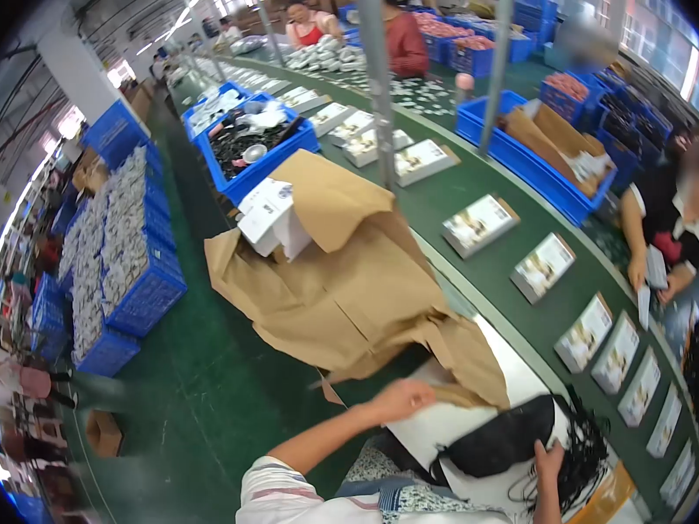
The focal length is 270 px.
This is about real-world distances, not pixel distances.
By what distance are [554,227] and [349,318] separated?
2.941 feet

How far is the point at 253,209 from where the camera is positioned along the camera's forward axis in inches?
27.73

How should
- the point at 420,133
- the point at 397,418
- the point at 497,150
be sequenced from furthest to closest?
the point at 420,133 > the point at 497,150 > the point at 397,418

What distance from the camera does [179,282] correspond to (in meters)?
1.939

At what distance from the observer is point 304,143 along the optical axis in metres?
0.962

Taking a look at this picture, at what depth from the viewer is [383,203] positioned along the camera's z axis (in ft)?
2.008

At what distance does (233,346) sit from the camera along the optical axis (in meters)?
1.678

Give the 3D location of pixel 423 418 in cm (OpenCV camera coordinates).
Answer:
(16.2, 34.5, 50.6)

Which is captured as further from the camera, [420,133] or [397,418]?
[420,133]

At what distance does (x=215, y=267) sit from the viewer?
0.709 m

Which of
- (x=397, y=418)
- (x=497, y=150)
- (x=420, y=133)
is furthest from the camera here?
(x=420, y=133)

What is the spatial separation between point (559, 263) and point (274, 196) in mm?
812

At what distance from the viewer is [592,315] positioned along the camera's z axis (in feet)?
1.607

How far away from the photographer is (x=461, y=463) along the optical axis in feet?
1.454

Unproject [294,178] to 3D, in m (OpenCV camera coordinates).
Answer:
(-0.151, -0.232, 0.709)

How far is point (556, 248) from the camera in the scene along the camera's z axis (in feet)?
1.973

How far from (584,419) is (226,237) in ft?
3.784

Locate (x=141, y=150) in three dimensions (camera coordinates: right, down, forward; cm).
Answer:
(-320.4, -174.3, 294.6)

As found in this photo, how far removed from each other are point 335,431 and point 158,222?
2614 millimetres

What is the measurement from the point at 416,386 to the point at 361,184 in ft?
1.523

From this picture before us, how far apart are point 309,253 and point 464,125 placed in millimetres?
765
